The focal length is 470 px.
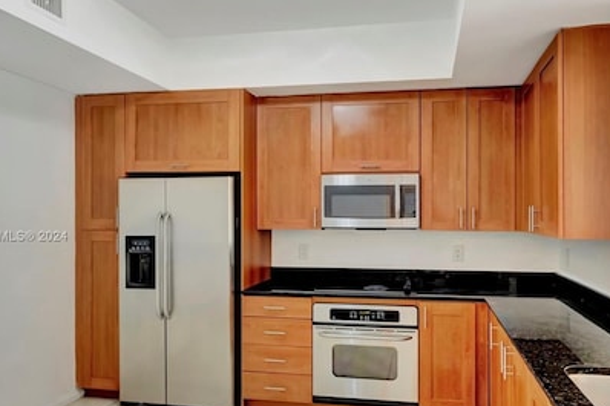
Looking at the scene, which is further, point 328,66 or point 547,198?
point 328,66

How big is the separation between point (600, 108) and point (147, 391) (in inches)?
135

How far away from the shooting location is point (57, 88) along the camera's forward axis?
374cm

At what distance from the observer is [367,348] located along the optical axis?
10.5 feet

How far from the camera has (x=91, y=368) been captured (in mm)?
3795

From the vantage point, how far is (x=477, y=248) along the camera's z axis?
3564 millimetres

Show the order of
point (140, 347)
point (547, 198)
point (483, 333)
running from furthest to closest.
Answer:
point (140, 347) → point (483, 333) → point (547, 198)

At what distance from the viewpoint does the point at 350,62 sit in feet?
10.8

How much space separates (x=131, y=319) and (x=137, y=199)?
0.88 metres

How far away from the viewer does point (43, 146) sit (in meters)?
3.65

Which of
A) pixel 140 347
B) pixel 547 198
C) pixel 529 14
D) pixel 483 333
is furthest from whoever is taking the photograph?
pixel 140 347

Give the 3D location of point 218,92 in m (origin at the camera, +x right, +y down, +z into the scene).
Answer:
(-0.60, -0.79, 3.58)

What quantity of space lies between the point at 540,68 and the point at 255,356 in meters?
2.69

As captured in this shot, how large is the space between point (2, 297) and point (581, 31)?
12.3 ft

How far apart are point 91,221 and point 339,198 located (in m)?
1.93

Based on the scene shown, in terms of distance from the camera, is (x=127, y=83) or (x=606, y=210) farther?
(x=127, y=83)

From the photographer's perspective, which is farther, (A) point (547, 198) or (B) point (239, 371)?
(B) point (239, 371)

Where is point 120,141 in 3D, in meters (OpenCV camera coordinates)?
(-1.36, -0.45, 3.79)

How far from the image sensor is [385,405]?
3.16 meters

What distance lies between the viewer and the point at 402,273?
3.68 metres

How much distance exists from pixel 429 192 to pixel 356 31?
1.23m

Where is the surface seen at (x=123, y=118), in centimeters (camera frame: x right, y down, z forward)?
(-134, -62, 379)

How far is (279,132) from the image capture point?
371 centimetres
